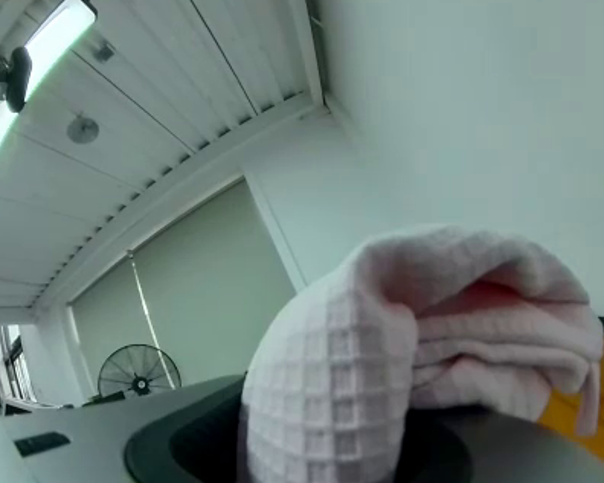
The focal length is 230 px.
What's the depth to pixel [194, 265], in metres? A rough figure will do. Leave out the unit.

2.10

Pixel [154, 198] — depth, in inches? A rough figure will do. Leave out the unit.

79

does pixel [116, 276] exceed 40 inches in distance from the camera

Yes.

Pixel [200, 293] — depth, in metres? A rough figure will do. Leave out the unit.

2.04

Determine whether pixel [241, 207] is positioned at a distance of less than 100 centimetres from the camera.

No.

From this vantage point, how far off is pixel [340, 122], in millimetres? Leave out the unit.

1878

